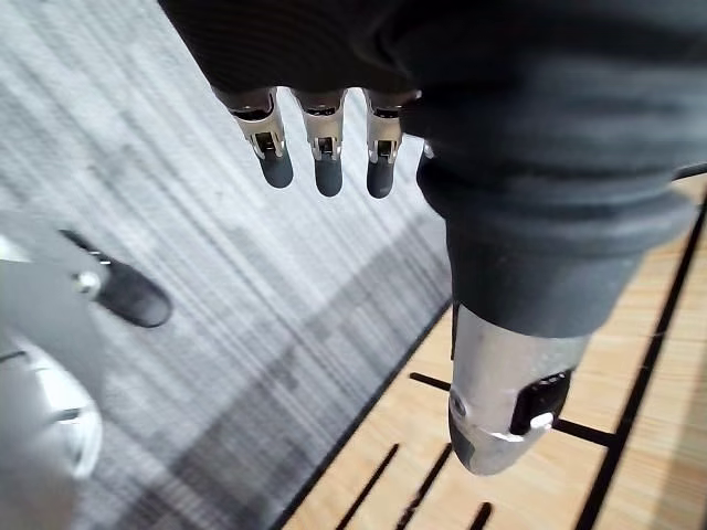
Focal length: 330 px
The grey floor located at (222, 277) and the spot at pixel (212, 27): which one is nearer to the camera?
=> the spot at pixel (212, 27)
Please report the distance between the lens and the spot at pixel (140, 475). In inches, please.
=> roughly 19.8 inches
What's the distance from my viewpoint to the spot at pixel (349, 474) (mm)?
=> roughly 623 millimeters
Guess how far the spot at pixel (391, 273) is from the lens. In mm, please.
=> roughly 761 millimeters
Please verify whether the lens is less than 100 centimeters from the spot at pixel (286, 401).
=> yes
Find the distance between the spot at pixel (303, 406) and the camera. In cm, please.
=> roughly 62.2 centimeters
